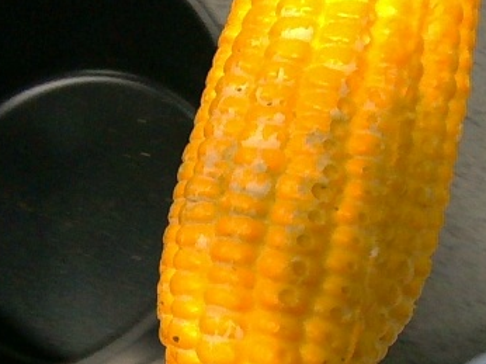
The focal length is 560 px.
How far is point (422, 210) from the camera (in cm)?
9.1
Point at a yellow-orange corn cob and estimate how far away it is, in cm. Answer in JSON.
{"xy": [313, 189], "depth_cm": 8.1}
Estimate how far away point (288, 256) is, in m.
0.080
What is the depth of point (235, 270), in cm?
8.2
